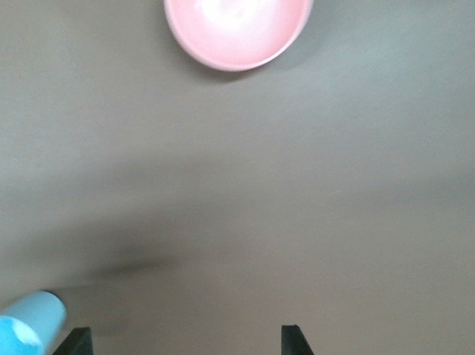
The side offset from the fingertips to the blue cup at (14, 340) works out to 23.1 centimetres to the left.
